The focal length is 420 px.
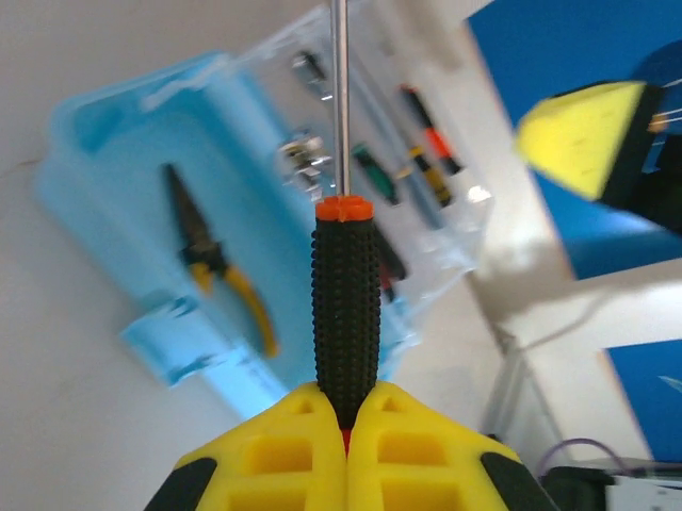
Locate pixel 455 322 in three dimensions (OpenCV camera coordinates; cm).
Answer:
(15.8, 9.3, 57.9)

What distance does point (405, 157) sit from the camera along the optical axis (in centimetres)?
35.5

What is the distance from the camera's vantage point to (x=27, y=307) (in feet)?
0.736

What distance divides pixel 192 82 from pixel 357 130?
0.138m

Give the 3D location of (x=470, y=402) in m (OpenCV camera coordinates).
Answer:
(0.170, 0.196, 0.552)

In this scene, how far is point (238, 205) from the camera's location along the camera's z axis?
347 mm

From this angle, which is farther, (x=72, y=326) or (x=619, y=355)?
(x=619, y=355)

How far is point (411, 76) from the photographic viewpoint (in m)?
0.398

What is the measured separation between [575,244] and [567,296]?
9.0 centimetres

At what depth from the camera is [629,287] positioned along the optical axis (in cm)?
61.0

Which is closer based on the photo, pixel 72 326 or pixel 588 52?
pixel 72 326

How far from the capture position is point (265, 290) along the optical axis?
34.3cm

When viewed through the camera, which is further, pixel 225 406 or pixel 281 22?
pixel 281 22

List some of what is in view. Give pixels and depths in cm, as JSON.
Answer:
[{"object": "black-and-orange screwdriver", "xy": [344, 310], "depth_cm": 8.3}]

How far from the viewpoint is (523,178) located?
2.027 feet

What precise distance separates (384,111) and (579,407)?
2.164 feet

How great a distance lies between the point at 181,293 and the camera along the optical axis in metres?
0.220

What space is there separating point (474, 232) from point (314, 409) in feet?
1.134
